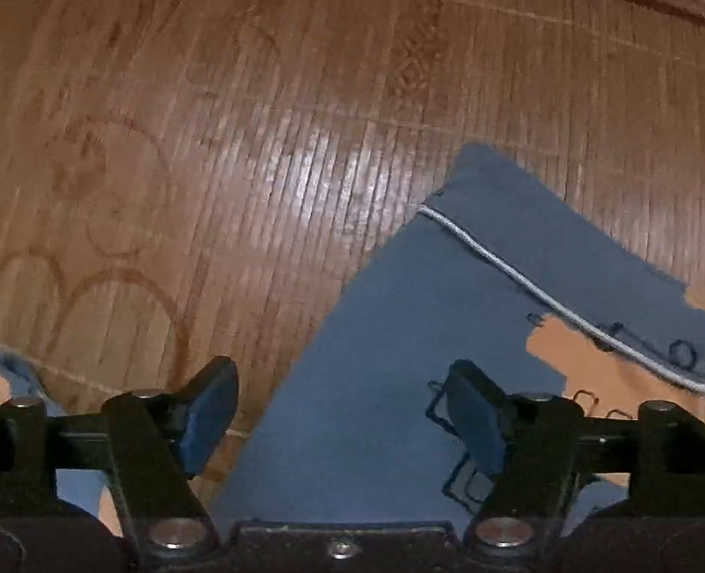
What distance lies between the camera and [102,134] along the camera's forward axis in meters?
0.20

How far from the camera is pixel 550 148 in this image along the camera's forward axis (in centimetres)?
19.9

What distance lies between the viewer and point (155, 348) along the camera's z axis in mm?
190

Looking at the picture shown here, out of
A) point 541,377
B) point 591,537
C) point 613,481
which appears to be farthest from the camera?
point 541,377

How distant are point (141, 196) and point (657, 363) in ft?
0.67

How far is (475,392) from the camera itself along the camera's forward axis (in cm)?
11.3

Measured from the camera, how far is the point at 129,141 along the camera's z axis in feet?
0.67

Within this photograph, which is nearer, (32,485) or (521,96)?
(32,485)

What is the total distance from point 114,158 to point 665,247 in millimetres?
218

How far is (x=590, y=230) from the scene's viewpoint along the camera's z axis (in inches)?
7.59

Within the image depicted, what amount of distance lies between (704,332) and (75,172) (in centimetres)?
25.5

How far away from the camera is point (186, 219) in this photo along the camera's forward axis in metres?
0.20

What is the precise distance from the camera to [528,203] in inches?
7.67

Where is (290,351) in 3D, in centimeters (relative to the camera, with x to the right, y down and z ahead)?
(-2.1, 2.2, 18.9)

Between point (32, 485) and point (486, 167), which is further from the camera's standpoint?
point (486, 167)

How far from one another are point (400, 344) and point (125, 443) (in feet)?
0.40

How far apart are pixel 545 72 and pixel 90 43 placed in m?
0.20

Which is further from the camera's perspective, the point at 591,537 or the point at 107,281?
the point at 107,281

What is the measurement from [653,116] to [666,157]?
0.02 meters

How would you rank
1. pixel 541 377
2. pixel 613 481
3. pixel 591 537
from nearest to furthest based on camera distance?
1. pixel 591 537
2. pixel 613 481
3. pixel 541 377

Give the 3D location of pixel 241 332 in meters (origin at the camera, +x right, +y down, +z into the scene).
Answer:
(-0.038, 0.016, 0.190)

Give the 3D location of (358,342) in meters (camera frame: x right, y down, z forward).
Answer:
(0.002, 0.019, 0.189)

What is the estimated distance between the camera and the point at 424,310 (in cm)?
19.0
